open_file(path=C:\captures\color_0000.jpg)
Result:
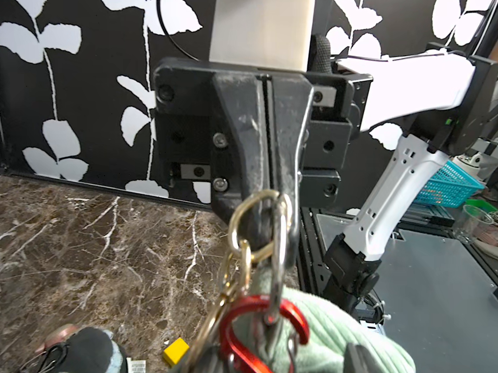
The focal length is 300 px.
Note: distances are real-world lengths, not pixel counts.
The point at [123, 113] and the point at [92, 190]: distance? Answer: approx. 18.1 centimetres
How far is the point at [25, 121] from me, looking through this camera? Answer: approx. 75.0 centimetres
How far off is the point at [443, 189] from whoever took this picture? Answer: approx. 96.8 centimetres
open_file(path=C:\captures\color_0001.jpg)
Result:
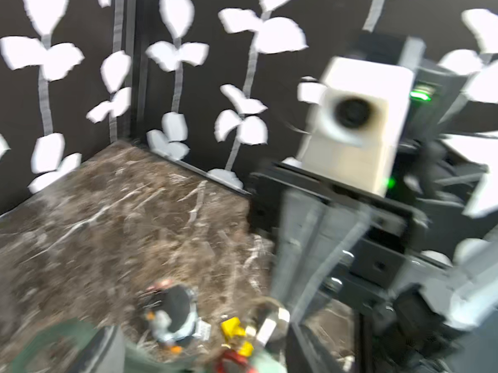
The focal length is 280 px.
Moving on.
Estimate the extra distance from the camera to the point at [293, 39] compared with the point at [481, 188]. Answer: approx. 37.8 centimetres
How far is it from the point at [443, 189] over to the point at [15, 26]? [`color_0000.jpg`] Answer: approx. 122.3 centimetres
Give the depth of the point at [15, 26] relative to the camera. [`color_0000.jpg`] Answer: approx. 65.4 centimetres
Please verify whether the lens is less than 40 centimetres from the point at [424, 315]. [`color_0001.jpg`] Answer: no
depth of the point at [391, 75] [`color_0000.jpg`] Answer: approx. 28.8 centimetres
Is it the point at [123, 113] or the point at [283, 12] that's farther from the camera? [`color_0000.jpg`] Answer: the point at [123, 113]
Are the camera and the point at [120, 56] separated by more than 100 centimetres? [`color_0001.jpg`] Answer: no
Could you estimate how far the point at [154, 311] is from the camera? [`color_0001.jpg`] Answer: approx. 39.6 centimetres
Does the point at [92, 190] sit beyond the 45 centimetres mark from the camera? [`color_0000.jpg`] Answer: yes
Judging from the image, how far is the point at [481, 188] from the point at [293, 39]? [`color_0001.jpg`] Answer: approx. 50.0 centimetres
